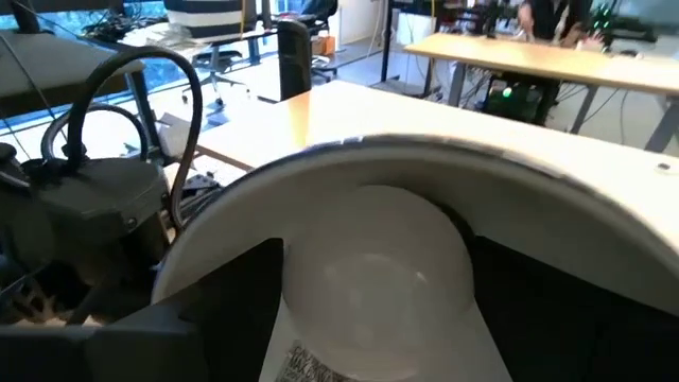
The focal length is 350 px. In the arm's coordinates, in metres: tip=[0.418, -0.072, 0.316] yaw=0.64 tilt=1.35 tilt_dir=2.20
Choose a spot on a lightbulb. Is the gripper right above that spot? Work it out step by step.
Lightbulb: at (378, 270)
Where the gripper would land: (378, 252)
Error right in the picture ~ -0.002 m
Error up in the picture ~ -0.018 m
Picture right, in the arm's axes = (cos(yaw), sin(yaw)) = (cos(0.64), sin(0.64)) = (0.802, 0.597)
Picture up, in the arm's axes = (-sin(yaw), cos(yaw)) = (-0.597, 0.802)
Move = error right * picture right + error up * picture up = -0.002 * (0.802, 0.597) + (-0.018) * (-0.597, 0.802) = (0.009, -0.016) m
New position = tip + move = (0.418, -0.072) + (0.009, -0.016) = (0.427, -0.088) m
Distance to move = sqrt(0.009**2 + (-0.016)**2) = 0.018 m
Lined up (within 0.02 m)? 0.018 < 0.02, so yes
